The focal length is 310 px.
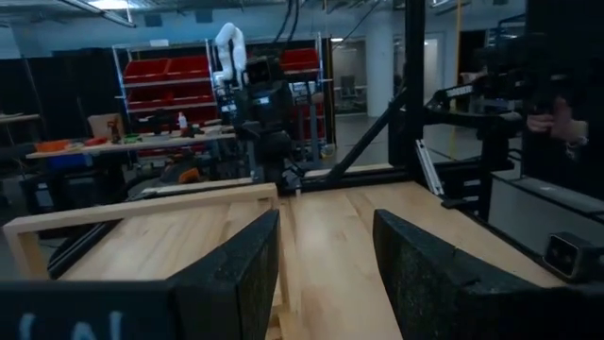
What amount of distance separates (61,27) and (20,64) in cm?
78.4

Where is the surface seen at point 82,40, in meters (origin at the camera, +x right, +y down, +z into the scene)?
(-3.154, -1.893, 4.301)

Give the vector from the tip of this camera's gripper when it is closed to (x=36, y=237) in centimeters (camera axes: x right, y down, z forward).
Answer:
(-27.3, 4.4, 18.7)

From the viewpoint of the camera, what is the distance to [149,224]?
67.9 cm

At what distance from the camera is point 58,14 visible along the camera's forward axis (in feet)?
13.766

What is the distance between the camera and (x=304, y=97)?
2.013 feet

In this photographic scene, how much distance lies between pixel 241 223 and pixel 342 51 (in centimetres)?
436.3

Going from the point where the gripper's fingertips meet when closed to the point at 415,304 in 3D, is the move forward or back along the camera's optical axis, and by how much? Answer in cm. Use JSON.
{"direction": "back", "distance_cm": 3.3}

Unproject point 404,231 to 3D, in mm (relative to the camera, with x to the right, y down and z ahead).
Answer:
(28, 17, 86)

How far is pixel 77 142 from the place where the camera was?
3143 millimetres

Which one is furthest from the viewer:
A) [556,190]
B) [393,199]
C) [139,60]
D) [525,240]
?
[139,60]

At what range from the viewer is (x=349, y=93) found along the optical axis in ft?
15.088

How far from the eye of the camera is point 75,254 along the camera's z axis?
545mm

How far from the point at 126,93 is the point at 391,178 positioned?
4274 millimetres

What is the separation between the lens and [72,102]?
13.078 feet

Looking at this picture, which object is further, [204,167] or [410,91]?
[204,167]

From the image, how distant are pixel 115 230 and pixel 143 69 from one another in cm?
404.6

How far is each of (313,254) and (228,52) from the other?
2.762 m

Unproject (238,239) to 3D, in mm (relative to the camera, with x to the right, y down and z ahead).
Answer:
(-17, 18, 81)

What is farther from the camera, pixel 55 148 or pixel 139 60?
pixel 139 60

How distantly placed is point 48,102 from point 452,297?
520.7cm

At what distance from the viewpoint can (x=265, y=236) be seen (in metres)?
0.083

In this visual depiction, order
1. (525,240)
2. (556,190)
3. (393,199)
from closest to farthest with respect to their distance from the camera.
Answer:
(393,199) < (525,240) < (556,190)

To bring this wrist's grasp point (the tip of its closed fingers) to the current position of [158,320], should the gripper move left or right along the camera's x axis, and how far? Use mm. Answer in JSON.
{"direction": "left", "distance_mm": 27}

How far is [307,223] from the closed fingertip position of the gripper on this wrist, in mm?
517

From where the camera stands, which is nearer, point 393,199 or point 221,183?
point 393,199

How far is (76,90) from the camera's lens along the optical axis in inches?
157.29
